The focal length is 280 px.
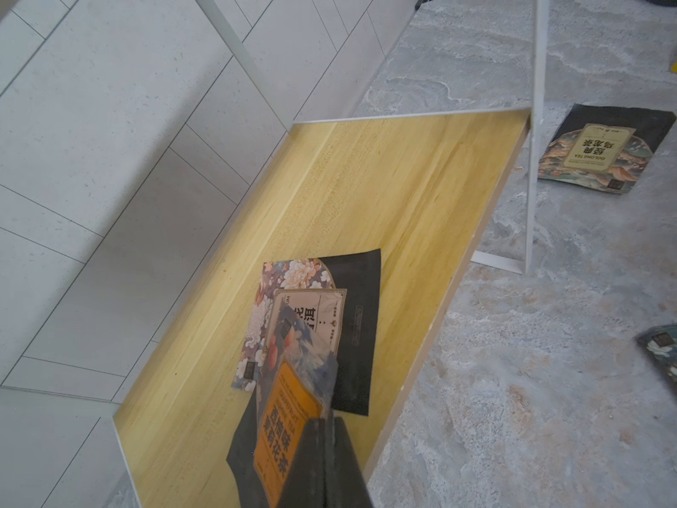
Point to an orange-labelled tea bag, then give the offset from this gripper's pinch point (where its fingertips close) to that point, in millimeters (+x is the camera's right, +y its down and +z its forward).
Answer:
[284, 418], offset (-19, 10, 23)

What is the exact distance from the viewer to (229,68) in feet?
1.300

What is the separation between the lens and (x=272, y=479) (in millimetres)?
111

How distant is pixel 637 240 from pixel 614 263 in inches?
0.97

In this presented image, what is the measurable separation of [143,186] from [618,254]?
51.0 cm

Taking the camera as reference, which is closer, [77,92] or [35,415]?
[77,92]

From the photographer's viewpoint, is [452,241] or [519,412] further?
[519,412]

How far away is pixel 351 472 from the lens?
0.214ft

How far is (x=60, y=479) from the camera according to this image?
1.299 feet

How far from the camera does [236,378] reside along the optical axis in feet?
0.533

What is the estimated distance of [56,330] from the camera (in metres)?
0.351

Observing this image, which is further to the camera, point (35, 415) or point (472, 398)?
point (35, 415)

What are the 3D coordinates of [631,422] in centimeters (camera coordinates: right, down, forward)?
(19.8, 10.7, 19.5)

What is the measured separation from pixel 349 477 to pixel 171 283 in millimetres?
439

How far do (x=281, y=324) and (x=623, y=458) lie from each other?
240 millimetres

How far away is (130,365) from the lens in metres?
0.413

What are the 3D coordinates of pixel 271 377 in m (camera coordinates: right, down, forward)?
(-0.034, 0.058, 0.138)

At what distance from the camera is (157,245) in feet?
1.304
